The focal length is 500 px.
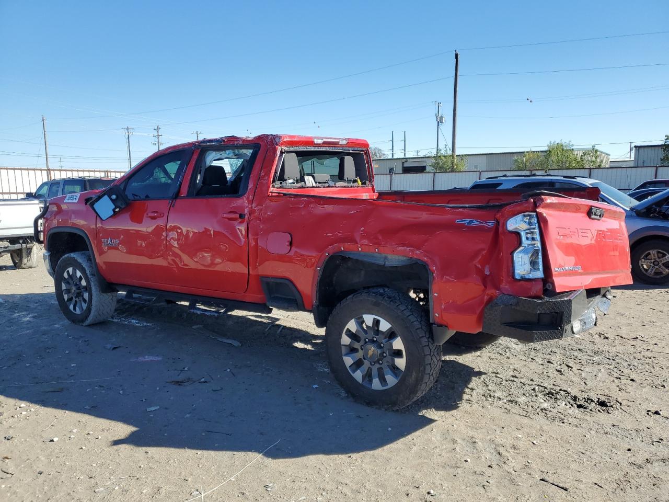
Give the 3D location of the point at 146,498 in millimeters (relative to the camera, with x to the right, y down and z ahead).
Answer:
(-1023, 1343, 2689)

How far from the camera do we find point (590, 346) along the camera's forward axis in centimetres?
508

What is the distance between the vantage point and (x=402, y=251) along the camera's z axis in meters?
3.46

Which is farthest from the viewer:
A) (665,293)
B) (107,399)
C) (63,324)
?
(665,293)

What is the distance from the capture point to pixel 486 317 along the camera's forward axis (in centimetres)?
315

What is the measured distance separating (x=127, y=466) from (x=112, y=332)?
9.76 ft

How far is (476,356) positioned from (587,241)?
1775 mm

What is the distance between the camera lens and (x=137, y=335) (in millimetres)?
5516

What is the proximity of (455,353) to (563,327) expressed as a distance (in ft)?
6.10

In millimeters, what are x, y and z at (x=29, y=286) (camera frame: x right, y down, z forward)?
(-5178, 607, 8398)

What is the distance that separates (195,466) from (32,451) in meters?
1.13

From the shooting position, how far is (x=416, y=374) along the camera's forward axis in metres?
3.46

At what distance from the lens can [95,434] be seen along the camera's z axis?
11.1 feet

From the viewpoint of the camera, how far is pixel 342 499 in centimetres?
268

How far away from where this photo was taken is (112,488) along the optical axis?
9.10ft

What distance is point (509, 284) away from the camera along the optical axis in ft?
10.1

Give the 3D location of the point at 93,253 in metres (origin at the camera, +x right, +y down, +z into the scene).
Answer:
(-2.76, 0.03, 5.67)

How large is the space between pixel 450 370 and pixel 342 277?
4.39 feet

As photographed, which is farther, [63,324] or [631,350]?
[63,324]

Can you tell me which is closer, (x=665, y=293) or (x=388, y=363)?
(x=388, y=363)

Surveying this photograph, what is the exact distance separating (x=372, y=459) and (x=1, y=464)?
2279 millimetres

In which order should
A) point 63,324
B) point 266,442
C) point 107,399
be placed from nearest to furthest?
1. point 266,442
2. point 107,399
3. point 63,324

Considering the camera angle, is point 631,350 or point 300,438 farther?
point 631,350
